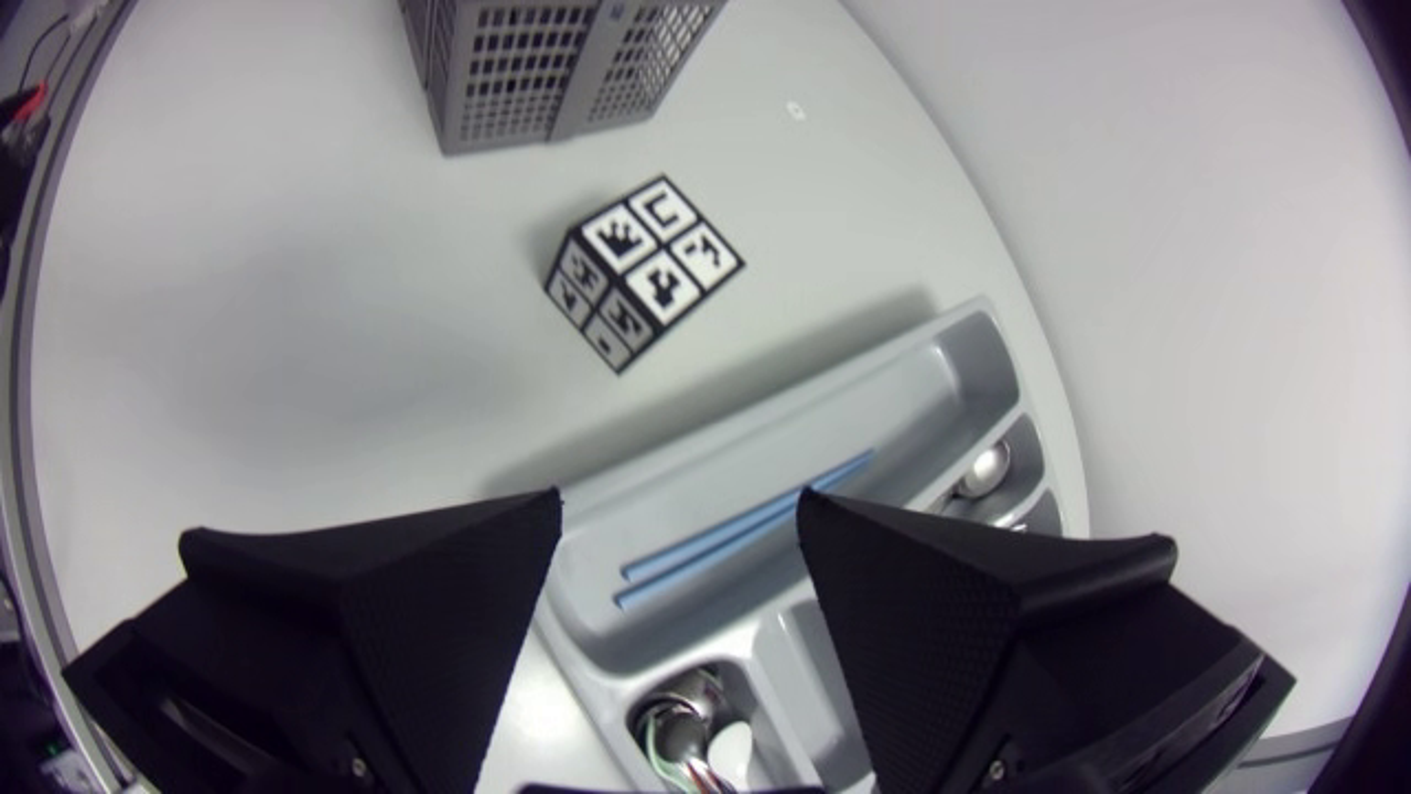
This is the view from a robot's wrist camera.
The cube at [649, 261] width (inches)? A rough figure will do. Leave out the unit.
3
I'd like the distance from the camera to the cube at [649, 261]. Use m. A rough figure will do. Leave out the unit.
0.21
